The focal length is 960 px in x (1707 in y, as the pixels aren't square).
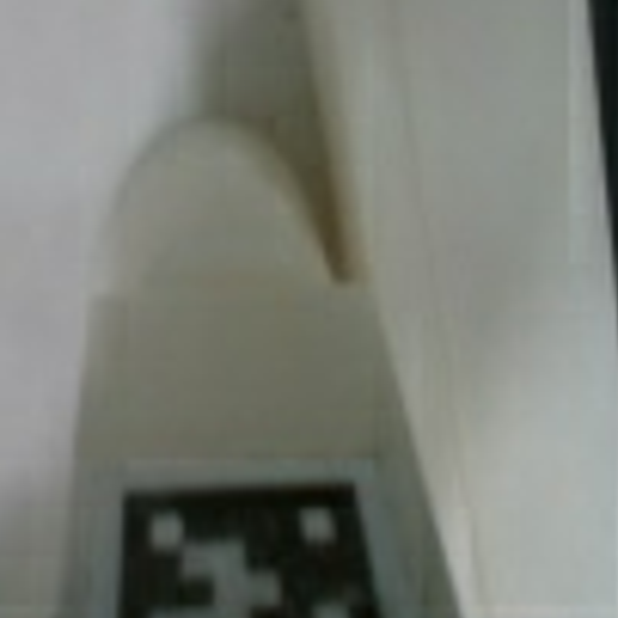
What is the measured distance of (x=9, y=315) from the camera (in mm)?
130

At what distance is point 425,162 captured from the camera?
10.8cm

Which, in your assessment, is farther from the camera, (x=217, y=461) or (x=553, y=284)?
(x=553, y=284)

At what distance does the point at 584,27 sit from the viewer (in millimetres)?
109

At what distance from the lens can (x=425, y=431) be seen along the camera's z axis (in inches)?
4.55

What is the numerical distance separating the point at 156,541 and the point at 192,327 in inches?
0.83

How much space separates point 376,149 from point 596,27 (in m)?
0.049

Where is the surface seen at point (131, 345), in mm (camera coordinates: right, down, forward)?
(-16, 2, 89)

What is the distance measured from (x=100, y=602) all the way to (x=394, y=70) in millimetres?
51

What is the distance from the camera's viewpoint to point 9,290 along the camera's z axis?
12.9 cm

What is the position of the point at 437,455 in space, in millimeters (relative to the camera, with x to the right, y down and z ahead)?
(15, 10, 117)

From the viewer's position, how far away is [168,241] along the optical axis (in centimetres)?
11.8

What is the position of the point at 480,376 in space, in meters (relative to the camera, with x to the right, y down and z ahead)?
(0.020, 0.004, 0.116)

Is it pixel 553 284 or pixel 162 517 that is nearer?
pixel 162 517

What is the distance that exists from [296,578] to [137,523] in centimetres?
1.2

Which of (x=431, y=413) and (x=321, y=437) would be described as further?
(x=431, y=413)

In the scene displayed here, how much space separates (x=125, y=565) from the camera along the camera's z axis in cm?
7.1

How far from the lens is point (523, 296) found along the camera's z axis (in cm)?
11.4

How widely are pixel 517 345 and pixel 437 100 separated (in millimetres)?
20

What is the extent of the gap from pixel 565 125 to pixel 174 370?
0.161 feet

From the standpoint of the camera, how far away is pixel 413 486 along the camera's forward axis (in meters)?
0.079
